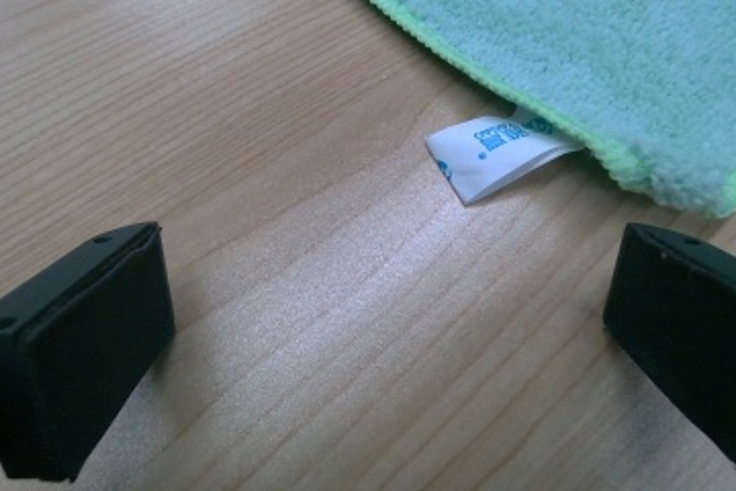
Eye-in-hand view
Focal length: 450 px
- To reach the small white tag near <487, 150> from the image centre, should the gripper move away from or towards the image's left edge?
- Away from
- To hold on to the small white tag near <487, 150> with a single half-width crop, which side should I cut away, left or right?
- Left
